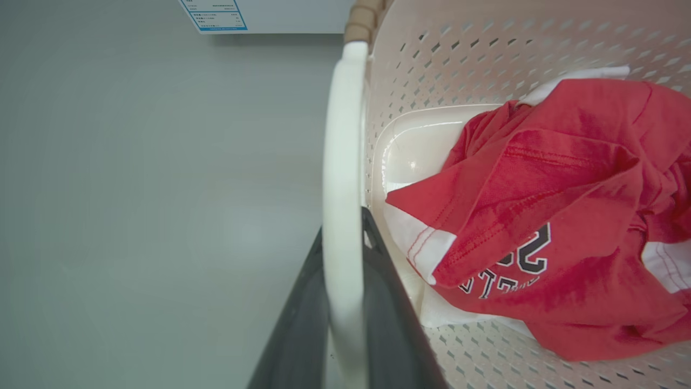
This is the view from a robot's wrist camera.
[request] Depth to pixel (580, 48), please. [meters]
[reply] 0.175 meters
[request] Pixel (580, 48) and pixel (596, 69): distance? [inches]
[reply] 1.1 inches
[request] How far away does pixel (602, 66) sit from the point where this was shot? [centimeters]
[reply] 18.6 centimeters
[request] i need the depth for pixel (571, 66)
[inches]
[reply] 7.5 inches
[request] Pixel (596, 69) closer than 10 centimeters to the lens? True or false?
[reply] false
